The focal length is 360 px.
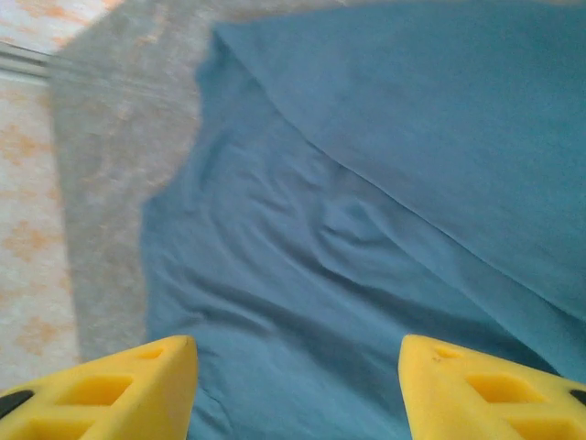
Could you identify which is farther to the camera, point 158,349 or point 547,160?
point 547,160

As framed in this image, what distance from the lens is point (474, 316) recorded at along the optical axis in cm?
19.8

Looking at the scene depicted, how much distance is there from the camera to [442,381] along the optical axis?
0.221 feet

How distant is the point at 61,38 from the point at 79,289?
13.30 inches

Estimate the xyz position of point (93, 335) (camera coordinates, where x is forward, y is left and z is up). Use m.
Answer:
(0.487, 0.278, -0.163)

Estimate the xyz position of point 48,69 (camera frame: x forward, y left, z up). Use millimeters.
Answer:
(499, 350, 208)

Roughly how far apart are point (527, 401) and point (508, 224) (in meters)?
0.141

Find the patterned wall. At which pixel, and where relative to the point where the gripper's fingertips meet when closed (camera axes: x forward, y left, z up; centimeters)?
(27, 275), offset (42.7, 39.5, -5.1)

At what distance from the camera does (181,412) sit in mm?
83

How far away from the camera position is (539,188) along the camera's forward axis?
0.175m

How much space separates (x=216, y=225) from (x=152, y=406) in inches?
10.06

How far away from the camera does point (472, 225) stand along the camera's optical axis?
194mm

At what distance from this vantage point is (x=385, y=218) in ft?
0.733

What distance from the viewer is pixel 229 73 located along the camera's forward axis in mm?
292

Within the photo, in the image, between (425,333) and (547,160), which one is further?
(425,333)

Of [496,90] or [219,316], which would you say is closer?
[496,90]

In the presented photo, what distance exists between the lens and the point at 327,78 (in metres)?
0.239

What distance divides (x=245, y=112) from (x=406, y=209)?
0.149m
